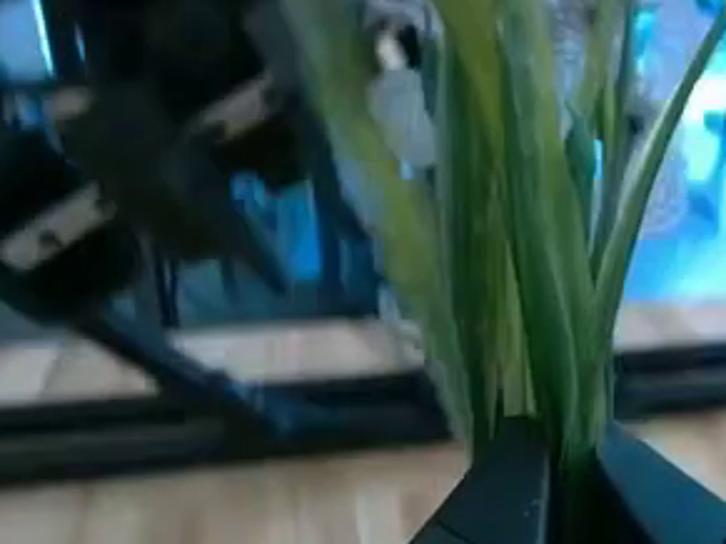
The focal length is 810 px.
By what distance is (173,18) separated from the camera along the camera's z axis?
0.254 metres

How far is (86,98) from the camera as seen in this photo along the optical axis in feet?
0.792

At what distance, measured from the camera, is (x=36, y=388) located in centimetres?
63.3

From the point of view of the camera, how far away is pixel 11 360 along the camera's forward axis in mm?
674

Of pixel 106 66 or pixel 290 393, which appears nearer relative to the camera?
pixel 106 66

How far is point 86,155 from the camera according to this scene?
9.50 inches

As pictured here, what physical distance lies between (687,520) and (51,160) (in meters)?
0.229

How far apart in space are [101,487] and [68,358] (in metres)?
0.171

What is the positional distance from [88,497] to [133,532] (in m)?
0.049

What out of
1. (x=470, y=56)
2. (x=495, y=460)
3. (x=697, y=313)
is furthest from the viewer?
(x=697, y=313)

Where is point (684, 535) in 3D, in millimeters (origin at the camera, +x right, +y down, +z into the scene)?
(28, 23, 67)

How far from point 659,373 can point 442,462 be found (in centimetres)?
19.1

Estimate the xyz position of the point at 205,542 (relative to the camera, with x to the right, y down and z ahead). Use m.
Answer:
(-0.088, 0.155, 0.476)

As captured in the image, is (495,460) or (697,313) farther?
(697,313)

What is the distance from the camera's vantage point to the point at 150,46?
25.5 centimetres

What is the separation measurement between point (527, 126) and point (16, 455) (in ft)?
1.689

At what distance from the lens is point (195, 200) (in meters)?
0.237

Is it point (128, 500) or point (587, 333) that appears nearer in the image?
point (587, 333)

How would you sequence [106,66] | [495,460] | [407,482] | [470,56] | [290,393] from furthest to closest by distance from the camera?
1. [290,393]
2. [407,482]
3. [106,66]
4. [470,56]
5. [495,460]

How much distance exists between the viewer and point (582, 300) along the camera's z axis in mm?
104

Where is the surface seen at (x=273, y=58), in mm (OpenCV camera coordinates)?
(-25, -64, 256)

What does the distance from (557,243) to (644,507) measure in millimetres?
42

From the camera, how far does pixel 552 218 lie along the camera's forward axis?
0.107 m
